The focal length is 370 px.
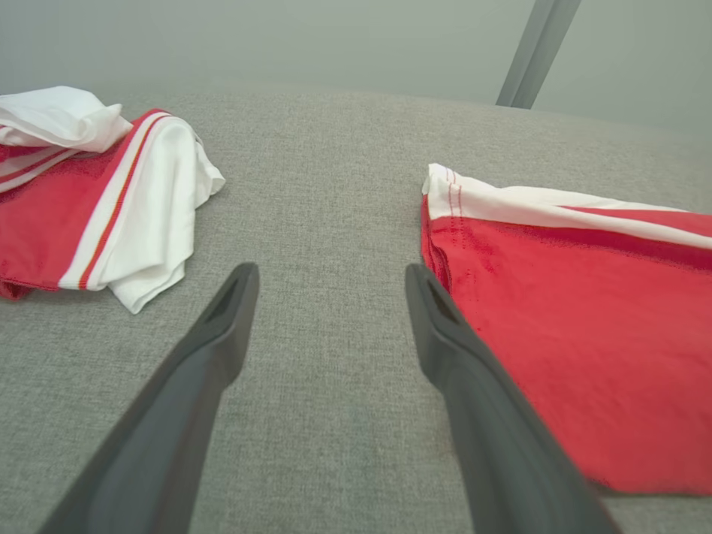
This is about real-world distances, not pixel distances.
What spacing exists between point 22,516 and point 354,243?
17.6cm

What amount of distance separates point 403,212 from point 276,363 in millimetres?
122

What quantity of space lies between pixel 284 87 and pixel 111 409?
318mm

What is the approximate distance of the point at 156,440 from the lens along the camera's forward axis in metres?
0.06

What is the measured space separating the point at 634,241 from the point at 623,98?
66.0 centimetres

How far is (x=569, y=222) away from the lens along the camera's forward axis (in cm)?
20.6

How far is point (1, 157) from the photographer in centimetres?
16.2

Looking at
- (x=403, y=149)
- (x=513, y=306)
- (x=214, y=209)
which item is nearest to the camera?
(x=513, y=306)

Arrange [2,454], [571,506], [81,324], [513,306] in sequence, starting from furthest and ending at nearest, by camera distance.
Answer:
[513,306] → [81,324] → [2,454] → [571,506]

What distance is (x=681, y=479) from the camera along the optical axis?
147mm

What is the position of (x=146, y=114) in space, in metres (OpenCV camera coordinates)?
(-0.131, -0.096, 0.214)

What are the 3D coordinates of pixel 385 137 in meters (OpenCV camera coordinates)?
(0.023, -0.103, 0.292)

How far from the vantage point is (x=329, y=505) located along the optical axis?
12.8cm

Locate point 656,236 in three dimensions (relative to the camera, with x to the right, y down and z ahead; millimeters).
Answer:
(158, -16, 204)

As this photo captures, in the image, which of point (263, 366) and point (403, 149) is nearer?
point (263, 366)

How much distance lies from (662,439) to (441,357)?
131 millimetres

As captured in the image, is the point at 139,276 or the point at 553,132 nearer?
the point at 139,276

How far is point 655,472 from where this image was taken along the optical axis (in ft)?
0.48

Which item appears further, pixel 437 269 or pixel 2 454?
pixel 437 269

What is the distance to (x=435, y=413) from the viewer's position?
0.15m

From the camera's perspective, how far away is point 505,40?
0.61 meters

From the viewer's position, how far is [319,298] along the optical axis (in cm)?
17.8

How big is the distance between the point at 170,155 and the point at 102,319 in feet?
0.31
